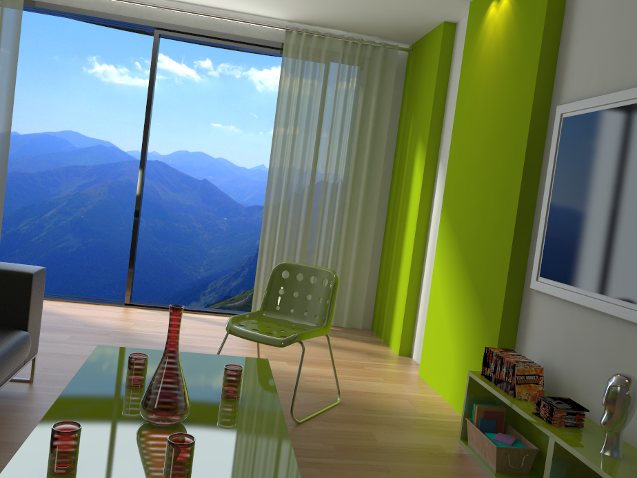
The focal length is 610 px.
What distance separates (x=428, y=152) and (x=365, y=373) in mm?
1776

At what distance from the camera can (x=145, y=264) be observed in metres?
11.4

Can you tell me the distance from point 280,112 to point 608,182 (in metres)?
3.28

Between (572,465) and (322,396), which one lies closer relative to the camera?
(572,465)

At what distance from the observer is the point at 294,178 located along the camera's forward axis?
17.7 feet

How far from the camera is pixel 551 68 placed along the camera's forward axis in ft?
10.4

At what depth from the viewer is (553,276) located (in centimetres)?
293

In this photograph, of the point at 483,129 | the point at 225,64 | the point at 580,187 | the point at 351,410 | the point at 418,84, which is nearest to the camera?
the point at 580,187

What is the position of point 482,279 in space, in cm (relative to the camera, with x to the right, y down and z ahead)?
(95, 23, 353)

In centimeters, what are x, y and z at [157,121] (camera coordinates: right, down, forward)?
(-295, -215, 1119)

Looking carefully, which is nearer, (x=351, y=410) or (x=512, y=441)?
(x=512, y=441)

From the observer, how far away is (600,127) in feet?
8.86

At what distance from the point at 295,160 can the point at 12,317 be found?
2922 mm

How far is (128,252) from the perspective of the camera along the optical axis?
1129 cm

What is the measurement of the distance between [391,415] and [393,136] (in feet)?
9.59

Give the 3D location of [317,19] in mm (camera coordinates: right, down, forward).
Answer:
(-9, -1831, 5087)

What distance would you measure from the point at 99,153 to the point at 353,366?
817 centimetres

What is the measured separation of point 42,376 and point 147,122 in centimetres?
262

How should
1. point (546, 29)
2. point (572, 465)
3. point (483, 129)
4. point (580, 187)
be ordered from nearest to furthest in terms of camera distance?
point (572, 465), point (580, 187), point (546, 29), point (483, 129)

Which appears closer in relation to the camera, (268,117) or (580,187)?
(580,187)

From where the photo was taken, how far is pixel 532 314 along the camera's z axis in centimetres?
315

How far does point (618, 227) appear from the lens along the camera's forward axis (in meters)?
2.50

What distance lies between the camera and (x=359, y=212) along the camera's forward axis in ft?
18.0
